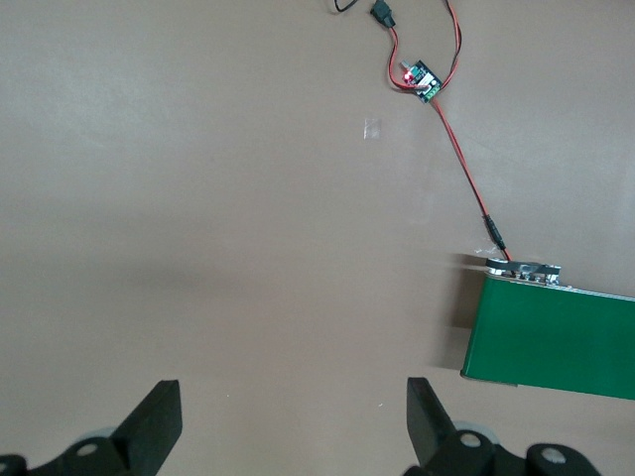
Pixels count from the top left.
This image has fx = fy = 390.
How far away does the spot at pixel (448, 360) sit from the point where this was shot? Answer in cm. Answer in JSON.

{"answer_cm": 62.1}

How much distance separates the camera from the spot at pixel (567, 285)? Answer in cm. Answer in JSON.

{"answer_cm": 60.4}

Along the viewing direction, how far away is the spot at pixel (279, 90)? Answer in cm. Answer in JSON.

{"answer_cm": 54.3}

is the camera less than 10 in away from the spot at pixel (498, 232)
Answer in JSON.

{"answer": false}

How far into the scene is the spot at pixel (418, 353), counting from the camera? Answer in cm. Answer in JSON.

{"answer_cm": 61.8}

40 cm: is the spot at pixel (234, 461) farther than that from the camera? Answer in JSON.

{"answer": true}

